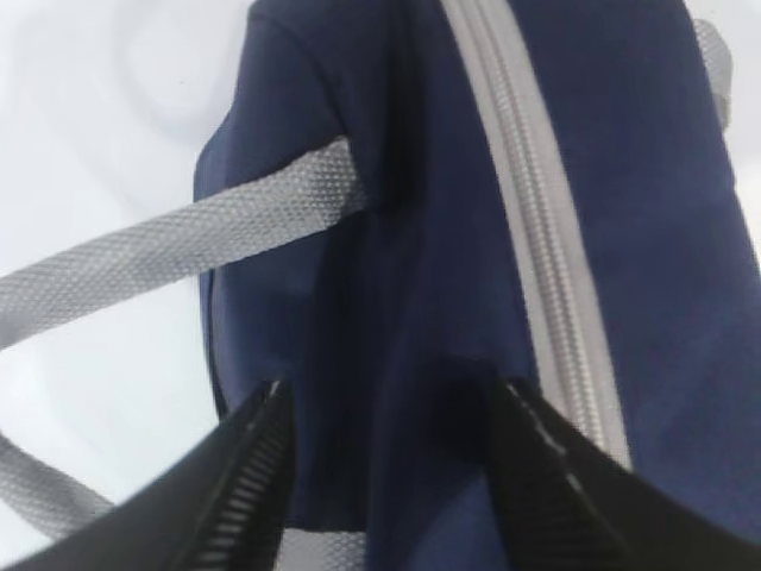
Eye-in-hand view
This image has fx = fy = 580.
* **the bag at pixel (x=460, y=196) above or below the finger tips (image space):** Above
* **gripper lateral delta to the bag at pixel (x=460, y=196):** Right by 1.3 centimeters
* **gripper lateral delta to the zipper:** Right by 3.4 centimeters
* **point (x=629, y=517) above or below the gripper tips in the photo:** Below
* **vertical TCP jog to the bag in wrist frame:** Up by 4.7 centimeters
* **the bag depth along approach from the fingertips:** 1.6 centimeters
